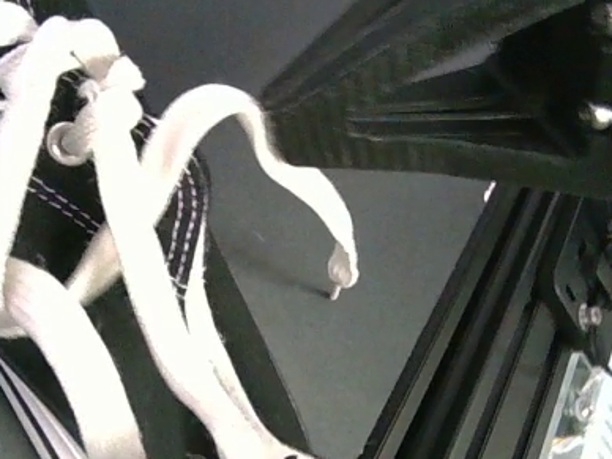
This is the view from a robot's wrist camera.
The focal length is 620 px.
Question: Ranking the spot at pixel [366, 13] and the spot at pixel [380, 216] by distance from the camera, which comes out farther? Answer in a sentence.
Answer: Comparing the spot at pixel [380, 216] and the spot at pixel [366, 13], the more distant object is the spot at pixel [380, 216].

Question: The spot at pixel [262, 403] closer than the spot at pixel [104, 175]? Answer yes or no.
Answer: no

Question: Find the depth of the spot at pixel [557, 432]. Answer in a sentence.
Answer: The camera depth at the spot at pixel [557, 432] is 12.7 inches.

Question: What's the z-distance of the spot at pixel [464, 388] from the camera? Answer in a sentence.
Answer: From the look of it, the spot at pixel [464, 388] is 11.2 inches from the camera.

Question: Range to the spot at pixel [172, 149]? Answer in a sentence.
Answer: The camera's distance to the spot at pixel [172, 149] comes out to 4.9 inches.

